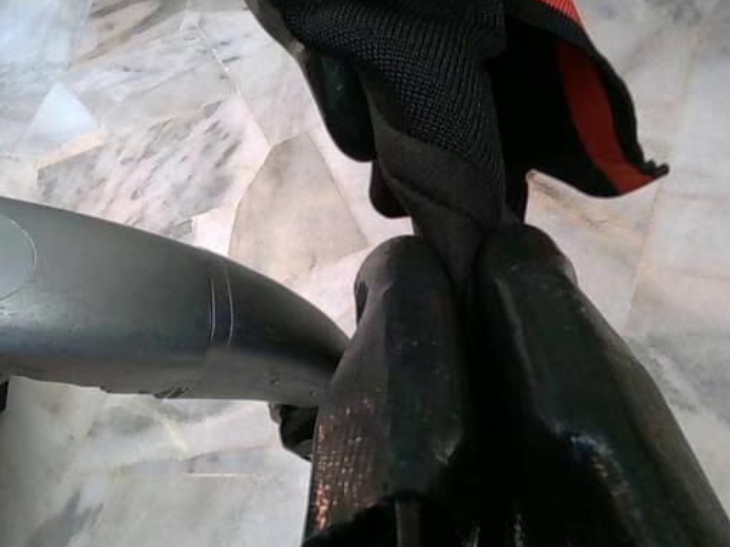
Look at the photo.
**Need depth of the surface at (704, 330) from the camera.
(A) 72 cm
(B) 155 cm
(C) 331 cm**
(A) 72 cm

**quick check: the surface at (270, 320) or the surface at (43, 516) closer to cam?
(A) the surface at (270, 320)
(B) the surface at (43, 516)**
(A) the surface at (270, 320)

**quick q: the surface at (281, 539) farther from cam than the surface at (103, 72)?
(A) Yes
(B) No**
(B) No

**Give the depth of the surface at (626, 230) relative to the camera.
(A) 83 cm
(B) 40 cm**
(A) 83 cm

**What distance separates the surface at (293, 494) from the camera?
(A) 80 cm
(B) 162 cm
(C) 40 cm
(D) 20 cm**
(A) 80 cm

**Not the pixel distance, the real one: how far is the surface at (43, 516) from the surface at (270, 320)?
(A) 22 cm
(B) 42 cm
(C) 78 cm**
(C) 78 cm

